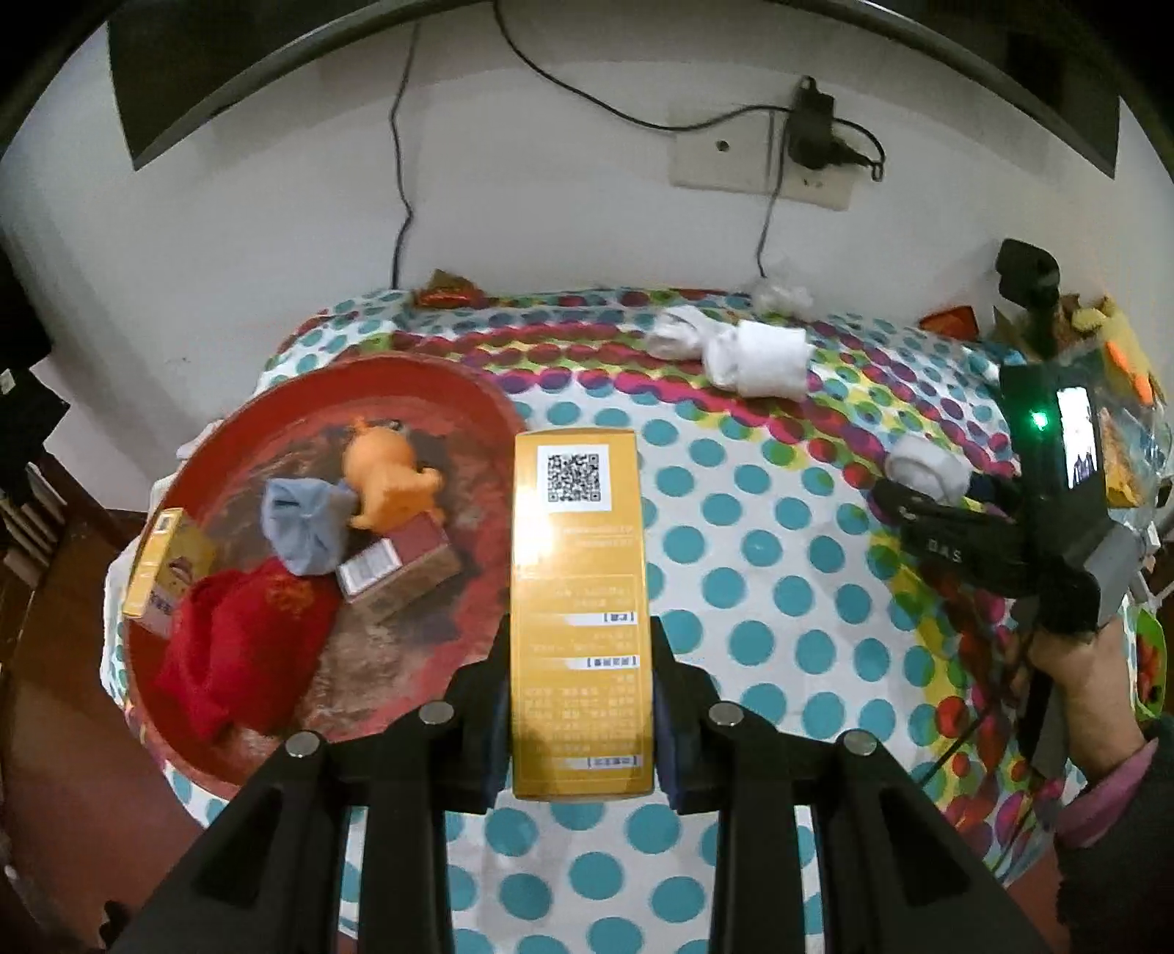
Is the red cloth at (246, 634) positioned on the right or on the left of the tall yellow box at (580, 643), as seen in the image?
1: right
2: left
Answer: 2: left
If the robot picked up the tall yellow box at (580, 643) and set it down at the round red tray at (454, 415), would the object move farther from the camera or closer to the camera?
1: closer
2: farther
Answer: 2: farther
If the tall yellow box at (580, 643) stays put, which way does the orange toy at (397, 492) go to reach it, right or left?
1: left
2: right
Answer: 2: right
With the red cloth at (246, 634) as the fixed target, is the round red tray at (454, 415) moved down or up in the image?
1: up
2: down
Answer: 2: down
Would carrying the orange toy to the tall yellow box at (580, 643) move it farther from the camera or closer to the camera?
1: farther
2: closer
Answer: 2: closer
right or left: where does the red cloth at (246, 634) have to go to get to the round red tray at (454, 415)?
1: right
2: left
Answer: 1: right
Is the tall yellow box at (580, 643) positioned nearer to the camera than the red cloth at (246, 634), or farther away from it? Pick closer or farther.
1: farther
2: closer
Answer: 2: closer
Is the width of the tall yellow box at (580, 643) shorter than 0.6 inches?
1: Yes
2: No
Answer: 2: No
